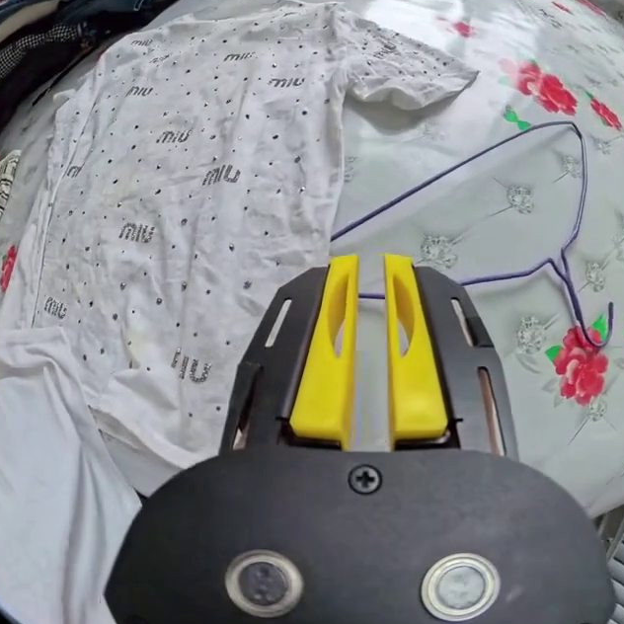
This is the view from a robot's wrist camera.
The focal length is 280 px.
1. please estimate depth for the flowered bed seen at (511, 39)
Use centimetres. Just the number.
24.3
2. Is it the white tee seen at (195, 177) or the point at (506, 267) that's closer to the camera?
point at (506, 267)
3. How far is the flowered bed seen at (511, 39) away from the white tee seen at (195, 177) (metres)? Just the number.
0.589
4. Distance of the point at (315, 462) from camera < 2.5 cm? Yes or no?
no
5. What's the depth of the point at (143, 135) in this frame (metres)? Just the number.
0.273
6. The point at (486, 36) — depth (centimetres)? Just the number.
24.9
